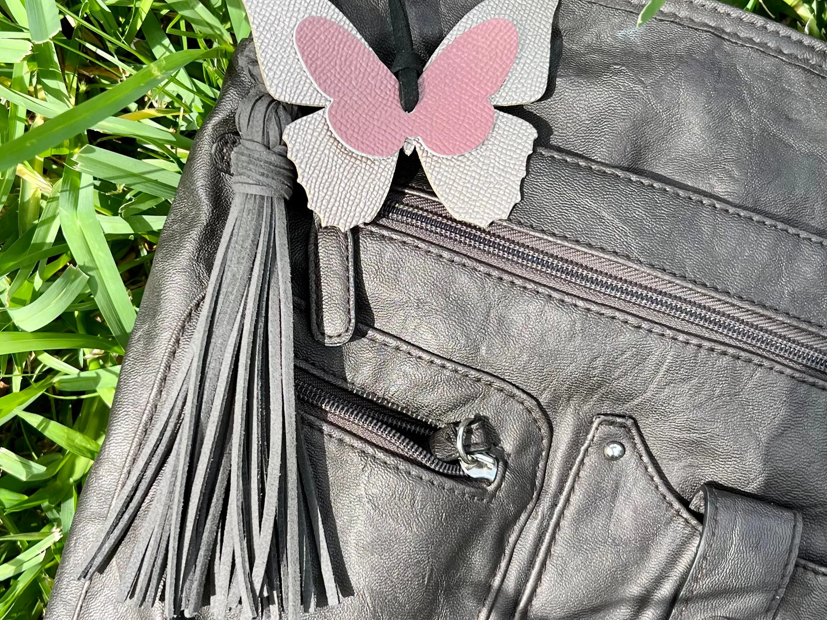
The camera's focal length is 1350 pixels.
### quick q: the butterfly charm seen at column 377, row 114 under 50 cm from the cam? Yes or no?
Yes

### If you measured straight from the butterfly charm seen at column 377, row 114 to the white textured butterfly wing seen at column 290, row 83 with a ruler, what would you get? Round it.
Around 3 cm

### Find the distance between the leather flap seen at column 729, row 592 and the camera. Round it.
Around 38 cm

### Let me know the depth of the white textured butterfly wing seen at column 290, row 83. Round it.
Around 36 cm

